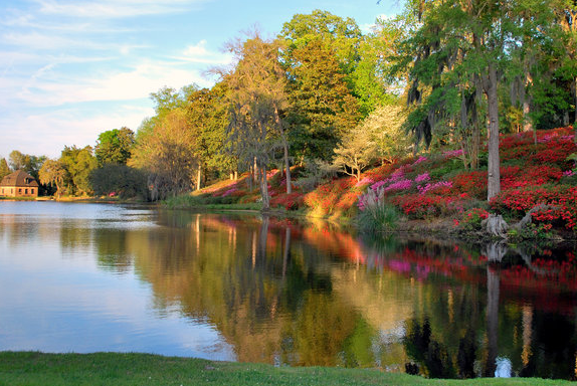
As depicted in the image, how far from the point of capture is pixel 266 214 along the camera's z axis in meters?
43.3

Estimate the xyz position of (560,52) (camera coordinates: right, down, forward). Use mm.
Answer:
(13126, -6766, 24225)

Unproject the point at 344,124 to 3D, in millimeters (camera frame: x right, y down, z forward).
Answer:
(4917, -6077, 45067)

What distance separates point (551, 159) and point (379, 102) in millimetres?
26030

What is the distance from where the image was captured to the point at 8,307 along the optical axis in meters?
12.3

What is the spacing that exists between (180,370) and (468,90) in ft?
69.9

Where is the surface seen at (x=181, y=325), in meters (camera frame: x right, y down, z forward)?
(-2.14, 2.63, 10.58)

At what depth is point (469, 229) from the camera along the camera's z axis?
78.8ft

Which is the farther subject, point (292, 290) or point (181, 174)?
point (181, 174)

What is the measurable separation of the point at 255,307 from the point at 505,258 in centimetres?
1054

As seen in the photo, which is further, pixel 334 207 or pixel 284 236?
pixel 334 207

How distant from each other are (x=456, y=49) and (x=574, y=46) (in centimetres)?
709

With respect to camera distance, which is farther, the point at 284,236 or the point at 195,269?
the point at 284,236

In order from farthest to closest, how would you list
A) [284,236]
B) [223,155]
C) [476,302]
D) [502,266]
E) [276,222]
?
[223,155] → [276,222] → [284,236] → [502,266] → [476,302]

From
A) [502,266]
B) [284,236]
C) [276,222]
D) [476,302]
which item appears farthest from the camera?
[276,222]

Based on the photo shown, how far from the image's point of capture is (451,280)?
48.0ft

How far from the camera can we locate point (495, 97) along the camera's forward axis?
23830 millimetres

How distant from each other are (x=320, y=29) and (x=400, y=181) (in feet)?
113

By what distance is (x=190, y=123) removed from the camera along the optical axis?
213 ft

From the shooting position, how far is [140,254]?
20747 millimetres

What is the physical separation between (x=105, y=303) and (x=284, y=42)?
3848 cm

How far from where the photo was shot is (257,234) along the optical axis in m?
27.8

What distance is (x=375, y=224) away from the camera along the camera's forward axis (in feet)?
93.3
